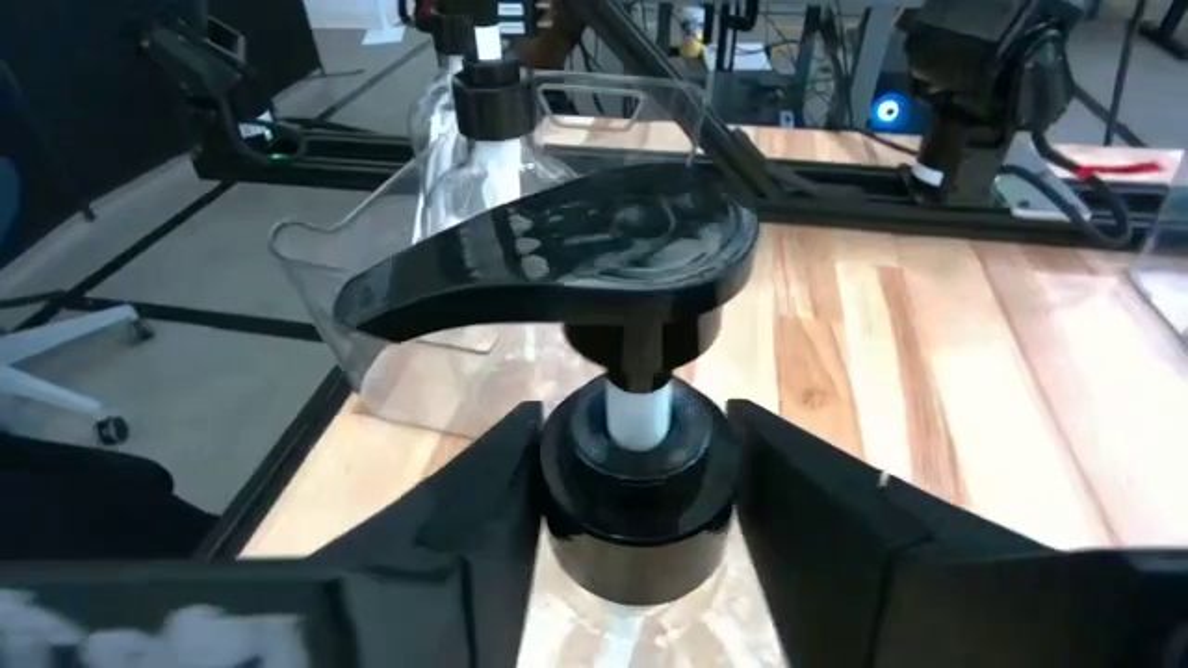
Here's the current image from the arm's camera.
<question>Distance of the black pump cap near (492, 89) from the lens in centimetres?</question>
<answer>Roughly 21.4 cm.</answer>
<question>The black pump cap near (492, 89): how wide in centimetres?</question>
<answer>Roughly 2.8 cm.</answer>
